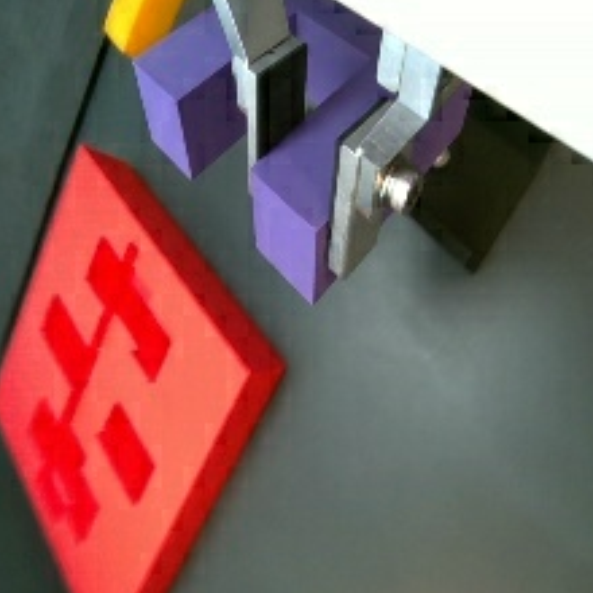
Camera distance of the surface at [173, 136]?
roughly 7.2 inches
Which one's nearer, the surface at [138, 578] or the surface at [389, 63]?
the surface at [389, 63]
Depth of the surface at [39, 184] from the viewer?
roughly 18.0 inches
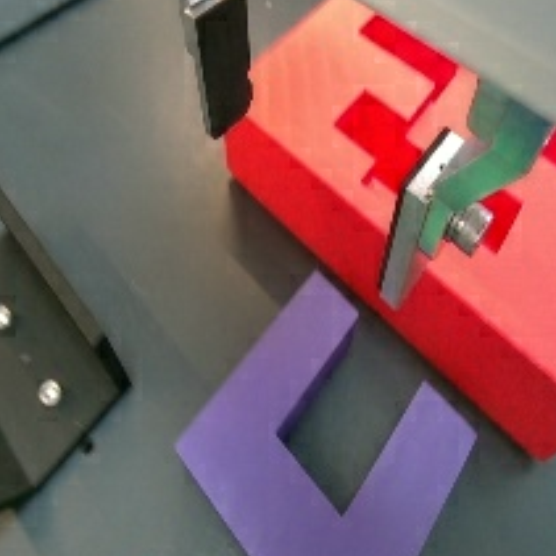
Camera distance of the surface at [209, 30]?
roughly 5.9 inches
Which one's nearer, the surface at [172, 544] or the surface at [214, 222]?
the surface at [172, 544]
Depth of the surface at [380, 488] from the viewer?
roughly 7.0 inches
